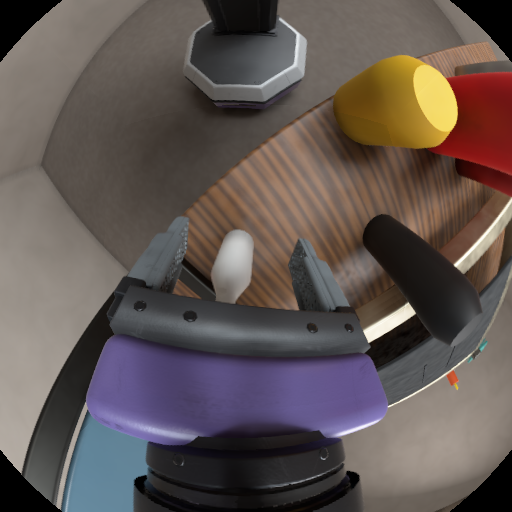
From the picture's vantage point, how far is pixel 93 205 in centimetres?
98.5

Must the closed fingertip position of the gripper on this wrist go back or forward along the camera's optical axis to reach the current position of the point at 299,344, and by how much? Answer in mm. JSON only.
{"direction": "back", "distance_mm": 94}

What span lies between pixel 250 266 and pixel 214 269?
0.135 ft

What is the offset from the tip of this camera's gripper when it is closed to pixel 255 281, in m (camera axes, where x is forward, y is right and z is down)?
(0.158, 0.010, 0.052)

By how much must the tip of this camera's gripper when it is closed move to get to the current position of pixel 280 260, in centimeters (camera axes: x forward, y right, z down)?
(13.7, 4.8, 1.7)

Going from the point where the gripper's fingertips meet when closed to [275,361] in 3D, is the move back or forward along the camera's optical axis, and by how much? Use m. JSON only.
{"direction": "back", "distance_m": 0.101}

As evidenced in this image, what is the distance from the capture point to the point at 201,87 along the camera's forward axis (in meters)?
0.539

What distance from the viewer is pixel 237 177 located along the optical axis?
0.751 ft

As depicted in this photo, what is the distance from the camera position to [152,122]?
2.474ft

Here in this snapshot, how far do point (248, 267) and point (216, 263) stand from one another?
34 millimetres

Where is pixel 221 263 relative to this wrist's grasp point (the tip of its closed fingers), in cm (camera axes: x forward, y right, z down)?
(4.4, -2.4, 1.8)

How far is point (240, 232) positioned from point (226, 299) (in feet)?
0.381

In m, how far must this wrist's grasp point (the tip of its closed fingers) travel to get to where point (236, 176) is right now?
0.118

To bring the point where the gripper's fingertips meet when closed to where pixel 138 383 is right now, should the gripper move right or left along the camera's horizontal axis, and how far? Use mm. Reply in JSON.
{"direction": "left", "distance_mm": 18}

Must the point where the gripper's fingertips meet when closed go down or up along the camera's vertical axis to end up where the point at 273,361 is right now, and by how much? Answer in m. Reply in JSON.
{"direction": "down", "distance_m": 0.042}

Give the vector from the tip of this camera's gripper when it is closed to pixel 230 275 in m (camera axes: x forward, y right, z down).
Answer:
(0.033, -0.014, 0.030)

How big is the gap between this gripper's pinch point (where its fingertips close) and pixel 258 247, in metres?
0.127

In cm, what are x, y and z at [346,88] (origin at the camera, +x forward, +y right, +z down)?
(13.3, 9.5, -17.6)

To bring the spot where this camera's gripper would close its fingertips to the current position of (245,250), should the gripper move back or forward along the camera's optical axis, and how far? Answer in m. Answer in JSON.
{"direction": "forward", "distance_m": 0.073}

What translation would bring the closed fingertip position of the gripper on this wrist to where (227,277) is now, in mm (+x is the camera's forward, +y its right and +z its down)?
(32, -16, 31)
